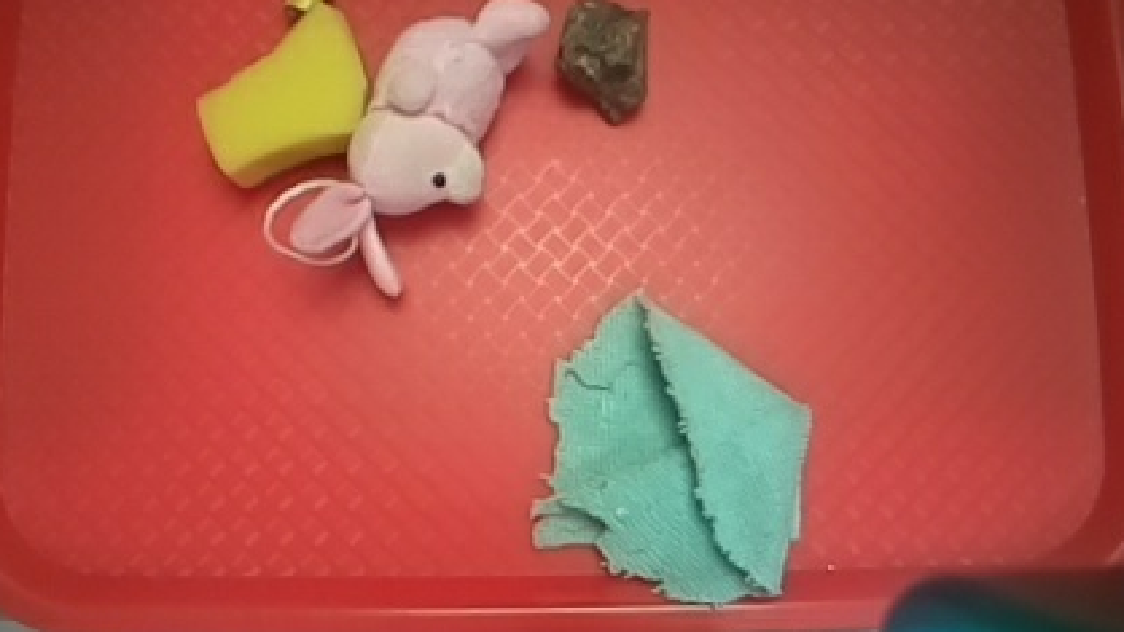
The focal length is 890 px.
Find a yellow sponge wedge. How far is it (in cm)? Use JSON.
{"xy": [286, 106], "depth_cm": 27.0}
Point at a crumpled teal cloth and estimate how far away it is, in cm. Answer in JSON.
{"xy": [676, 453], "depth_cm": 28.1}
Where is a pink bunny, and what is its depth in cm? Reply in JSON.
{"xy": [428, 135], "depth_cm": 26.2}
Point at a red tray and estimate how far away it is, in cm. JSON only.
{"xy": [945, 141], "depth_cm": 30.5}
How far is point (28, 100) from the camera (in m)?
0.300
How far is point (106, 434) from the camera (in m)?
0.291
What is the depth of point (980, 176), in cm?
30.4
